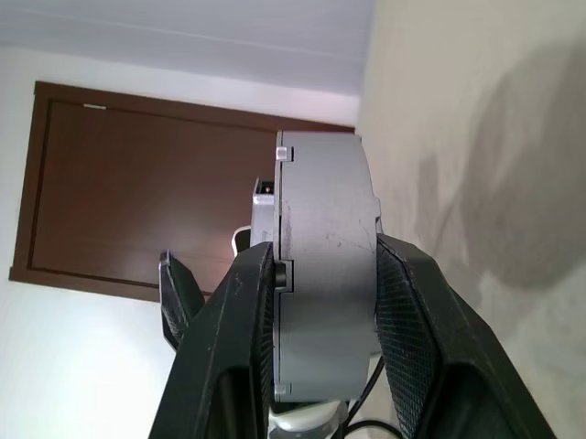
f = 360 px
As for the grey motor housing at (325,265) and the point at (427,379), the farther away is the grey motor housing at (325,265).
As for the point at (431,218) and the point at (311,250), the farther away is the point at (431,218).
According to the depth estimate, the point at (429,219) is 10 inches from the camera.
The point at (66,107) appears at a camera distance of 47 inches.
